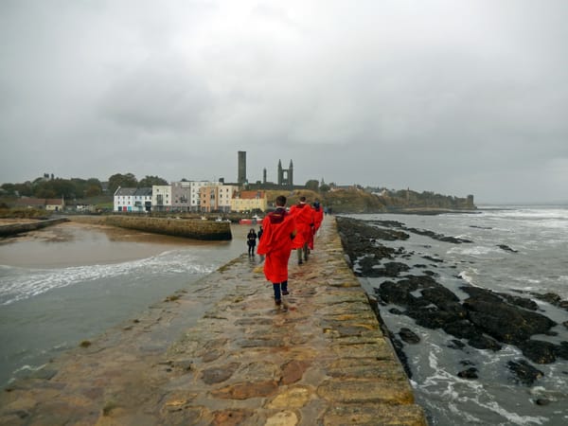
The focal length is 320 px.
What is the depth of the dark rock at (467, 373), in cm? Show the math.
Edge pixels: (457, 374), (477, 374)
Real size ≈ 38.1 cm
Size in pixels = 477 - 457 = 20 px
Depth = focal length · real size / size in pixels = 320 · 38.1 / 20 = 609.6 cm
